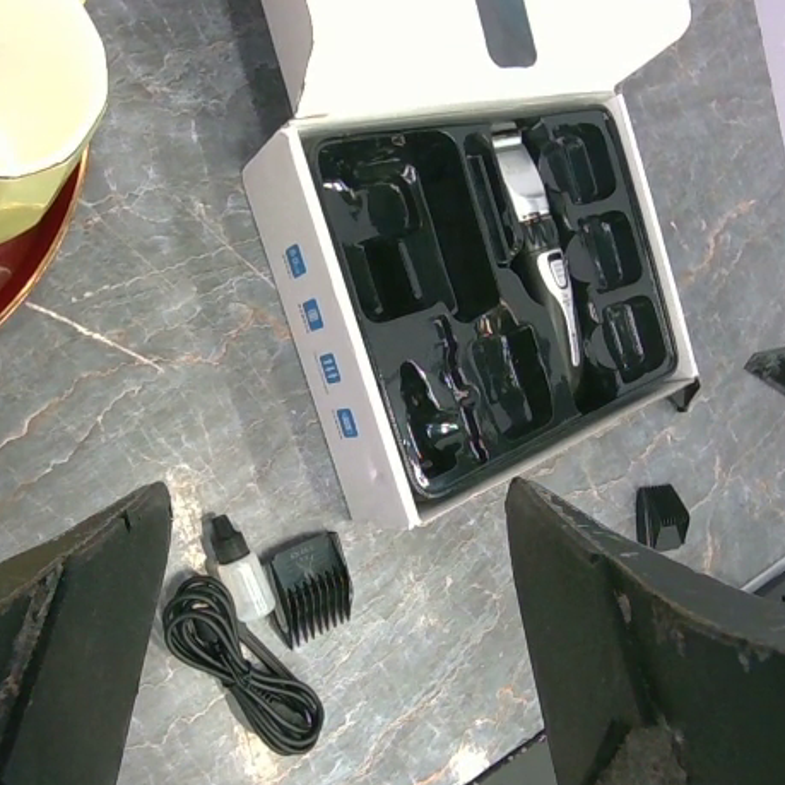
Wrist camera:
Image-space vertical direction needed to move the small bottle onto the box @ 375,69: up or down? Up.
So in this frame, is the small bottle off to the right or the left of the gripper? Left.
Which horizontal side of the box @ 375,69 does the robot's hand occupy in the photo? Left.
